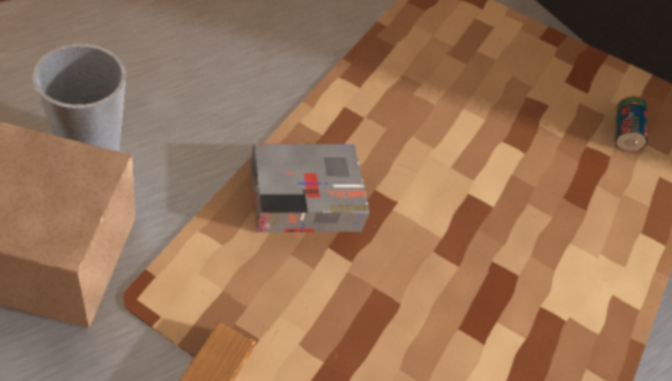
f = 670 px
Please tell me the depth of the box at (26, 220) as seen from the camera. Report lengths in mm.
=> 407 millimeters
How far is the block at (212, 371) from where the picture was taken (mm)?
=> 436 millimeters
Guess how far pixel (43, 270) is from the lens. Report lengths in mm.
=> 398 millimeters
